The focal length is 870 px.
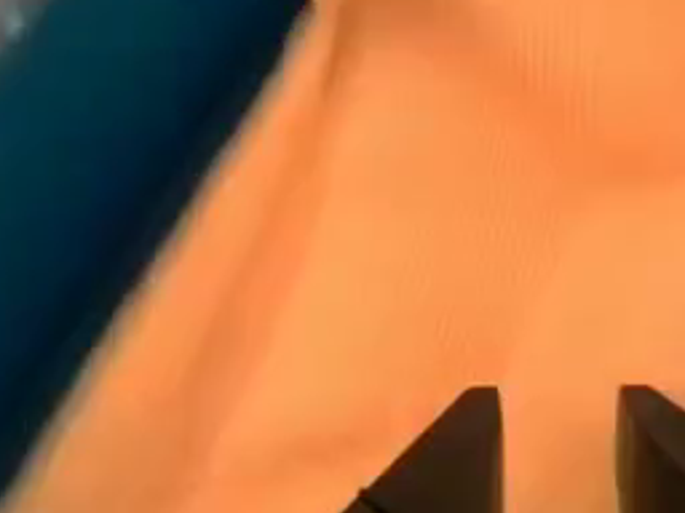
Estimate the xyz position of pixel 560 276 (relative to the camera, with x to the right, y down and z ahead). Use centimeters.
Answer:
(3.8, 0.3, 14.8)

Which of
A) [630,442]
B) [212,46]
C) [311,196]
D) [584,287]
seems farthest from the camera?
[212,46]

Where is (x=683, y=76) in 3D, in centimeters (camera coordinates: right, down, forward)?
(6.2, -3.3, 15.1)

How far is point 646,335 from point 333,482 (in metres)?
0.058

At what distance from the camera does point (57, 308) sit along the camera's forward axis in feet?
0.714

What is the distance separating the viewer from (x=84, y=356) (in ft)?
0.723

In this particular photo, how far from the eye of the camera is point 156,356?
169 mm

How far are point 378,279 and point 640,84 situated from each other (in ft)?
0.199

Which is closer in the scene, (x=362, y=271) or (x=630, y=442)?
(x=630, y=442)

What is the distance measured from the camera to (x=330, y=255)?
0.558 ft

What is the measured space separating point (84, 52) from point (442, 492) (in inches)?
6.55

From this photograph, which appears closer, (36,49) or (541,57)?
(541,57)

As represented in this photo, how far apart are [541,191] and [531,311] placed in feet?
0.079

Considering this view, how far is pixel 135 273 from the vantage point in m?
0.230

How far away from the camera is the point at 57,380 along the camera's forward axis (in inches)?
8.56

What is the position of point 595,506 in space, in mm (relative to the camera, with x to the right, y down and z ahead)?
(38, 38, 126)

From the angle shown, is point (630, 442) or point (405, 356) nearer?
point (630, 442)

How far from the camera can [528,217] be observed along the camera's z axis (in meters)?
0.157

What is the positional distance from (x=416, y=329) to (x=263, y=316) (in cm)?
3.1

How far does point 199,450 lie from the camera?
164mm

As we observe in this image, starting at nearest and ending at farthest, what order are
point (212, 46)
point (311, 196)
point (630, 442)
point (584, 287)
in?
point (630, 442)
point (584, 287)
point (311, 196)
point (212, 46)

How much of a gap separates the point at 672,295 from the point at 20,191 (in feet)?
0.468

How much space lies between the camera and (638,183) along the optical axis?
148mm
